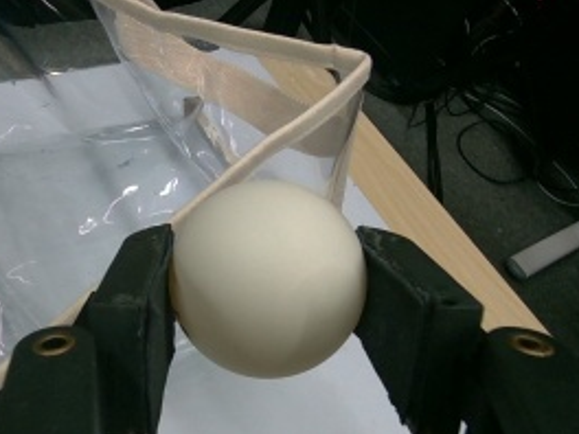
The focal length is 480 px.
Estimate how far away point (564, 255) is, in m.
1.348
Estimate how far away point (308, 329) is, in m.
0.082
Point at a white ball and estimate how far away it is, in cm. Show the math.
Pixel: (268, 275)
Endpoints: (172, 279), (365, 279)
Apparent size = 365 - 172 = 193 px
True size ≈ 3.6 cm
Distance from the camera = focal length × true size / apparent size = 480 × 3.6 / 193 = 9.0 cm
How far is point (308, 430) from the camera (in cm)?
31.0
